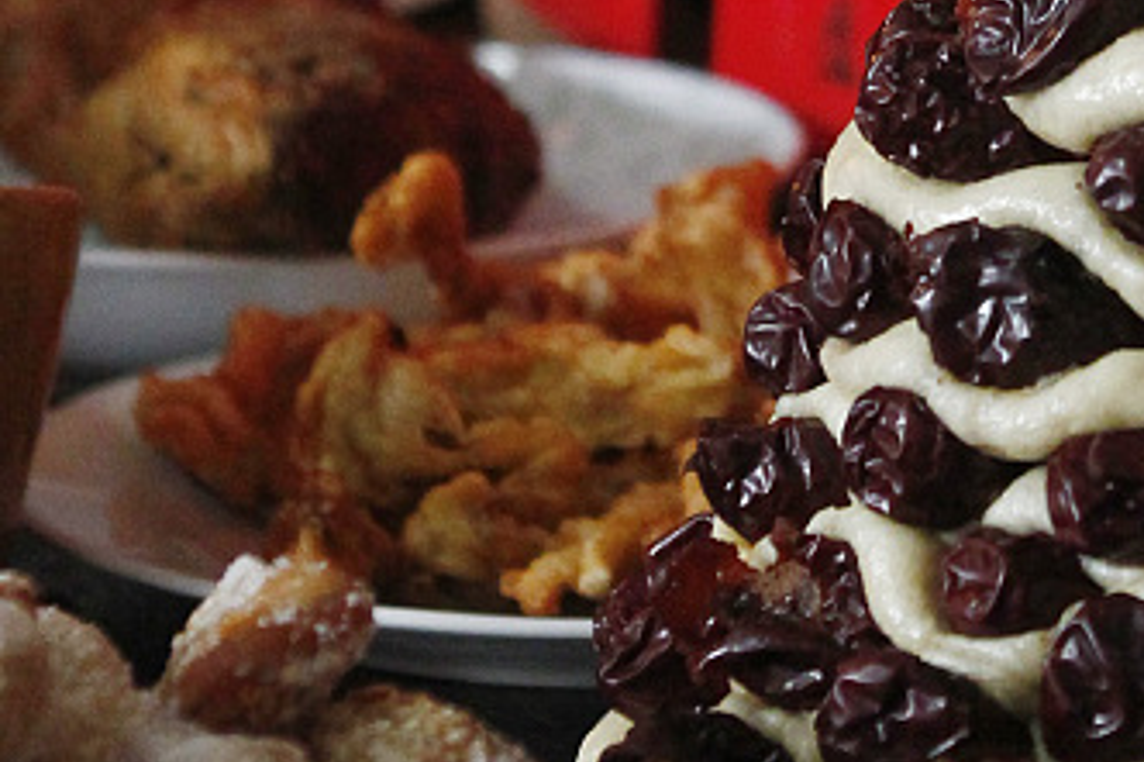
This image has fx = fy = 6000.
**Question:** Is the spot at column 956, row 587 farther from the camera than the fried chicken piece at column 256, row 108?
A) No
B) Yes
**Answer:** A

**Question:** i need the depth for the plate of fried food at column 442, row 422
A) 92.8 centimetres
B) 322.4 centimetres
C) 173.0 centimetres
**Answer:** A

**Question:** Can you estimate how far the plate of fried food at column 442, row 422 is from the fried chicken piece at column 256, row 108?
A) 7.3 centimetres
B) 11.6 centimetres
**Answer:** B

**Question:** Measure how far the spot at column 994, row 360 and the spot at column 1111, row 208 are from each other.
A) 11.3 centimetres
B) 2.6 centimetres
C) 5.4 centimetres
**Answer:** B

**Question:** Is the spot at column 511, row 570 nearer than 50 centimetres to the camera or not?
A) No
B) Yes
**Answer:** A

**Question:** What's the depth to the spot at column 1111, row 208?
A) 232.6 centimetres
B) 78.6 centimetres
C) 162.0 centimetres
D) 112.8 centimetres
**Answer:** B

